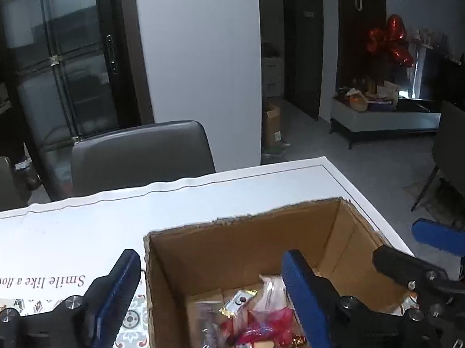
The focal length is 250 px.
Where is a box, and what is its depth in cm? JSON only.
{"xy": [271, 135], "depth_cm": 146.1}
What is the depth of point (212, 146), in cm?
141.5
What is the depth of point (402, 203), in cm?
143.3
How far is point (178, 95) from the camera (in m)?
1.203
